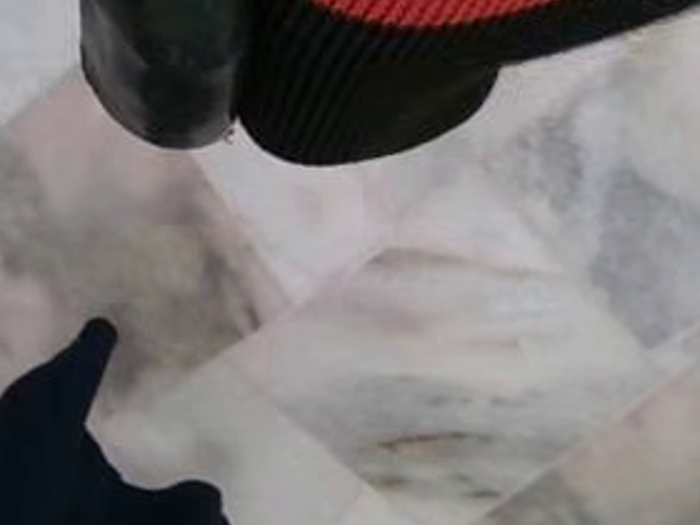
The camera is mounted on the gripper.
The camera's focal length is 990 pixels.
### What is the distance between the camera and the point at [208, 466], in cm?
104.0 centimeters.

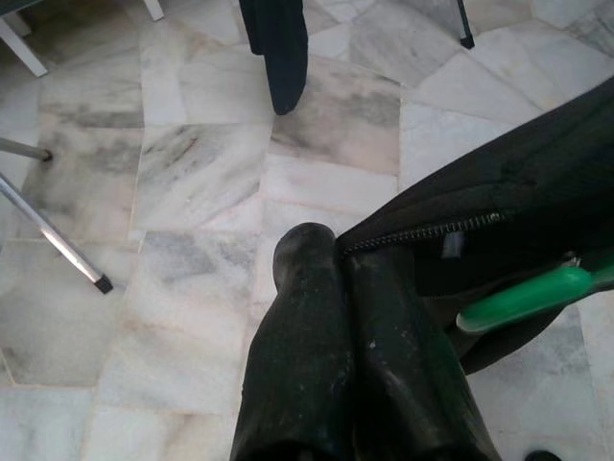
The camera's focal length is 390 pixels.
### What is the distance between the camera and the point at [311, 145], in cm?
88.9 centimeters.

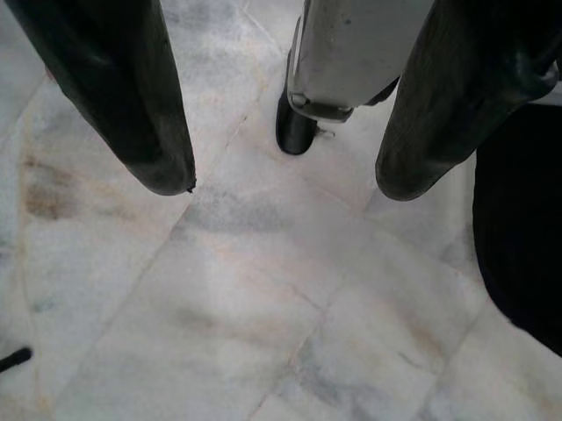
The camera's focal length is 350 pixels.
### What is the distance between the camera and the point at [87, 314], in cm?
62.2 centimeters.

